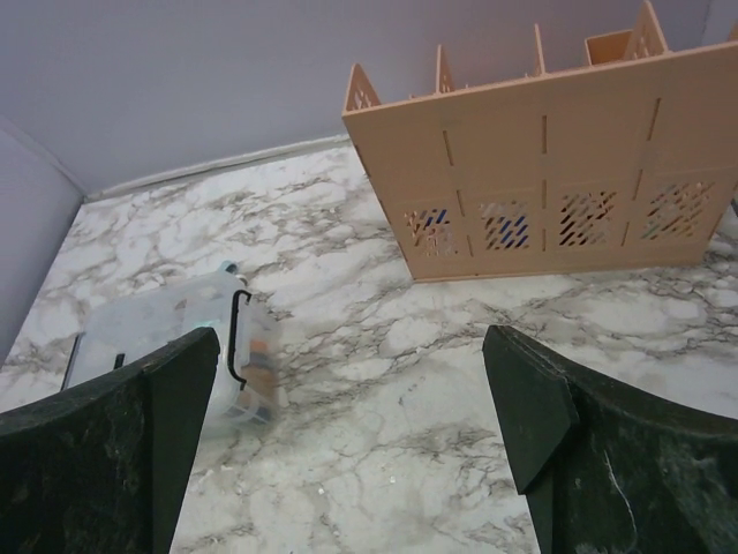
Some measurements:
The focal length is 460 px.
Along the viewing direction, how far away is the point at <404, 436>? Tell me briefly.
The depth of the point at <404, 436> is 50.1 centimeters.

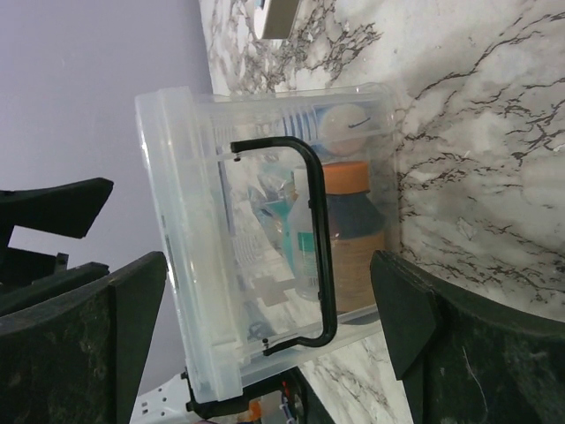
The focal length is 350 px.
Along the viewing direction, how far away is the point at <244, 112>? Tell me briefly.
The depth of the point at <244, 112> is 16.2 centimeters.

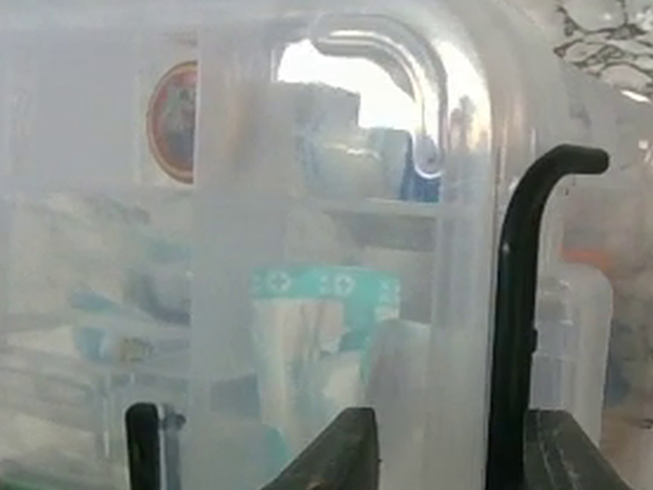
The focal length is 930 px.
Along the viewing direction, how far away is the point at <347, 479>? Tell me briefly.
The depth of the point at <347, 479> is 11.0 centimeters.

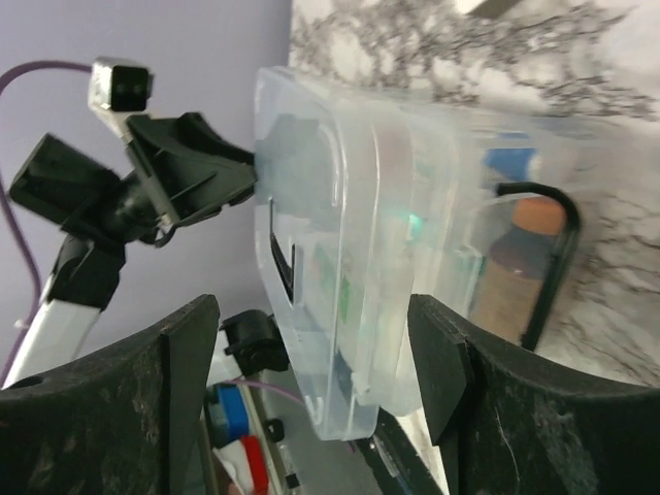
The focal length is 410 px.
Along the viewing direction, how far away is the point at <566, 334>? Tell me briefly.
The depth of the point at <566, 334> is 25.8 centimeters.

